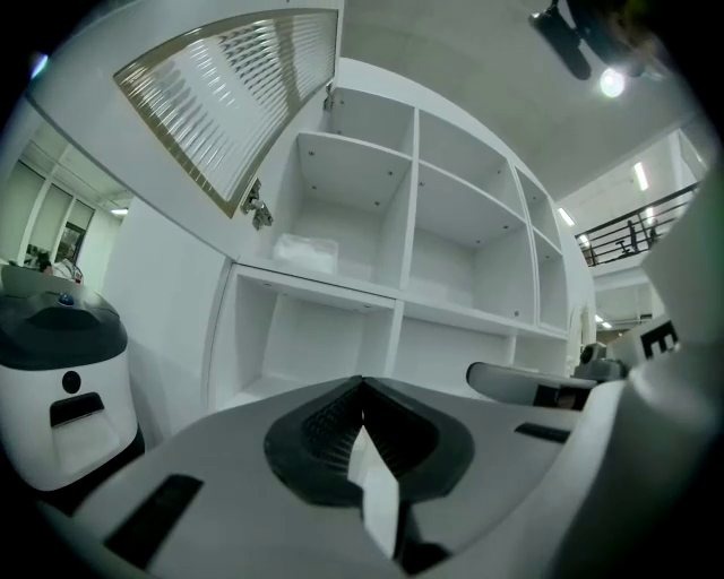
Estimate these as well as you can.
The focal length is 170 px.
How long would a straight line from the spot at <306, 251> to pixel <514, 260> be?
23.3 inches.
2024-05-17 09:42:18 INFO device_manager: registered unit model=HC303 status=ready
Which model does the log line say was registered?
The registered model is HC303.
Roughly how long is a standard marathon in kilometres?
A standard marathon is about 42.2 kilometres long.
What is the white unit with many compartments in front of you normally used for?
Storing or displaying things
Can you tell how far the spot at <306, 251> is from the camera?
10.4 inches.
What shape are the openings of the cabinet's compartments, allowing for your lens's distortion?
The compartment openings are rectangular.
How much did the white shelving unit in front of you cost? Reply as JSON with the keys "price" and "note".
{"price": null, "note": "The price can't be told from the photo."}
